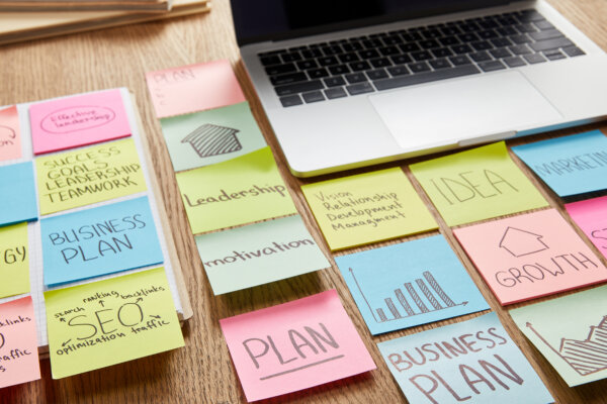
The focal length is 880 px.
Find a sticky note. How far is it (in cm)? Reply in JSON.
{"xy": [410, 285], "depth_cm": 54.1}
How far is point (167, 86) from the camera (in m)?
0.679
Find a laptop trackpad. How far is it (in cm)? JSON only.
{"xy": [462, 109], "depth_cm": 63.9}
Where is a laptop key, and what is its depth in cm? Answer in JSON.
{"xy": [425, 77], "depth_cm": 66.9}
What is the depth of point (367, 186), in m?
0.597
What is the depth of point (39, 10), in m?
0.742
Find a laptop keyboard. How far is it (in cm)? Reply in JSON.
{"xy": [413, 56], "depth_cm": 68.9}
